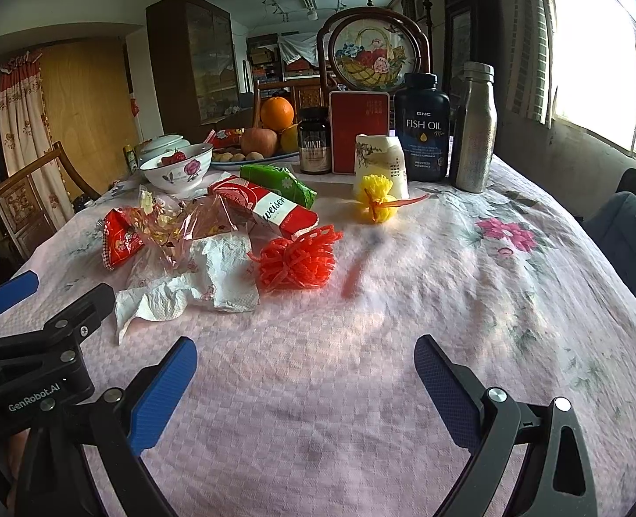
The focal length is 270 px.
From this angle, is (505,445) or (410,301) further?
(410,301)

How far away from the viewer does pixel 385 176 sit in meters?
0.319

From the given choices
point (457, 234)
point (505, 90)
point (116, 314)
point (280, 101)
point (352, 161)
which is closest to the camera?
point (116, 314)

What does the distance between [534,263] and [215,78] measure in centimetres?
301.2

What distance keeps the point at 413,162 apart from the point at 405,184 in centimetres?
8.9

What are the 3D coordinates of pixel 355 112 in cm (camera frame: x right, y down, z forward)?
(6.1, -22.9, 37.8)

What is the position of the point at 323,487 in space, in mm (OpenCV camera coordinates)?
(4, 115, 100)

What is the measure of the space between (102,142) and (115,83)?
0.579m

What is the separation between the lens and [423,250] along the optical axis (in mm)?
257

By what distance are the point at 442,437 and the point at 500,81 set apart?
160.1 centimetres

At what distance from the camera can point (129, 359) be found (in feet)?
0.538

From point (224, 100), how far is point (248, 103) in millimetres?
630

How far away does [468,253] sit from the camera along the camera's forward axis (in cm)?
24.7

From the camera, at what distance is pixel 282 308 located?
0.209 metres

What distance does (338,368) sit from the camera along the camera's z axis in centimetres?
16.2

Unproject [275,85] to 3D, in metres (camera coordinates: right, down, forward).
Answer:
(-0.198, -0.841, 1.107)

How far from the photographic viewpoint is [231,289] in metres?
0.221

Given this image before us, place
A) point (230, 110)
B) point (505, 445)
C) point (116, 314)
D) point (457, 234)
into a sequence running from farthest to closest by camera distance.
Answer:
point (230, 110) > point (457, 234) > point (116, 314) > point (505, 445)

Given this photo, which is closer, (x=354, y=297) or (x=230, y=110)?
(x=354, y=297)

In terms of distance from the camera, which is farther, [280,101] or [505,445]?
[280,101]

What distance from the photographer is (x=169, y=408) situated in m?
0.076

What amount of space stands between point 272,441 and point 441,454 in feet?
0.307

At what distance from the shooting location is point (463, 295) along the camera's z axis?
203 mm
